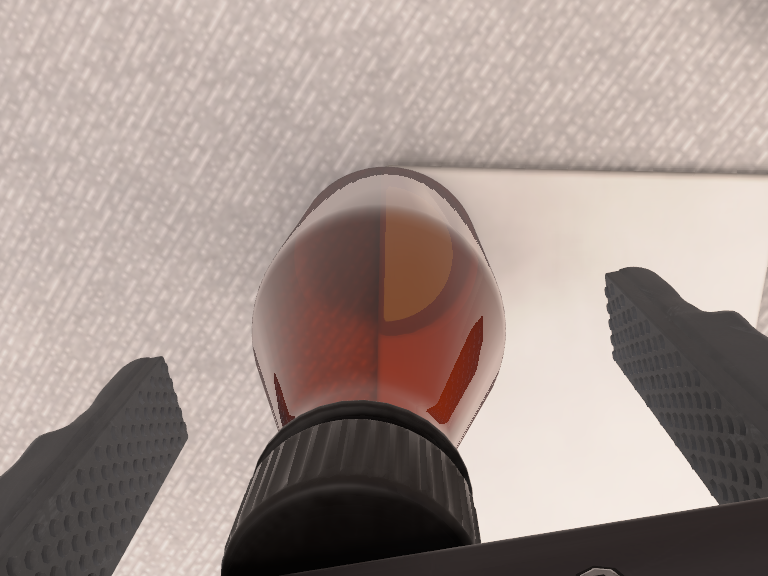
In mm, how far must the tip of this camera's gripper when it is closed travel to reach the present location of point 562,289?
71

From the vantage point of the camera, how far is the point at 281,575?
0.245 feet

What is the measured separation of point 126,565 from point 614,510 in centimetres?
17.5

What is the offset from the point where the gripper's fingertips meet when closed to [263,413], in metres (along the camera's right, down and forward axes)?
(-0.042, 0.025, 0.063)

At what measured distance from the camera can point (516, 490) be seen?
24.9cm

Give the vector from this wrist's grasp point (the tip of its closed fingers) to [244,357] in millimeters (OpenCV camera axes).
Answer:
(-47, 5, 57)

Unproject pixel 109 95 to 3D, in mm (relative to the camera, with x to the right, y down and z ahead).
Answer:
(-82, -57, 218)

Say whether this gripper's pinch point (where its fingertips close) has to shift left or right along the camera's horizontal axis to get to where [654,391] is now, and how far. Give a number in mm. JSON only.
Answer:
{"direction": "right", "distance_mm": 55}

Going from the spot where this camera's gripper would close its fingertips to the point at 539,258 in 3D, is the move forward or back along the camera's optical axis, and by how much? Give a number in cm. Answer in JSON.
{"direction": "forward", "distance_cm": 4.0}

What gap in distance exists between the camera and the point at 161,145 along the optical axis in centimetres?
22.2

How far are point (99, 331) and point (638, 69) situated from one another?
0.187 metres

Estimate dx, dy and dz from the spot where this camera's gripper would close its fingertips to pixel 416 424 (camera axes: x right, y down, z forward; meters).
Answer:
(0.003, 0.000, -0.091)

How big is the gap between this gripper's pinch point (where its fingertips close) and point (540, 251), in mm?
68

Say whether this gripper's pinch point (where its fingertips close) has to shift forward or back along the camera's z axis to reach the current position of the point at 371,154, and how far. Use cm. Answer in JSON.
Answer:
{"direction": "forward", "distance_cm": 3.7}

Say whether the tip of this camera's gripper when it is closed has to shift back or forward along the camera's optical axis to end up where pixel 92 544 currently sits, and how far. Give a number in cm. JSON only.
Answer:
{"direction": "back", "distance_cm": 5.1}

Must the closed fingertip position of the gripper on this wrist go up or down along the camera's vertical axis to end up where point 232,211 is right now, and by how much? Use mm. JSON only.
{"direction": "up", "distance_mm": 42}

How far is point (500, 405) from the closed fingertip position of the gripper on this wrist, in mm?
69

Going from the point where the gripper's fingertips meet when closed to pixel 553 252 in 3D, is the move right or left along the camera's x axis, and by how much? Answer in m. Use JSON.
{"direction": "right", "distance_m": 0.051}

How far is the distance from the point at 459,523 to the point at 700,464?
6.8 cm

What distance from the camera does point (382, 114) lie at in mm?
218
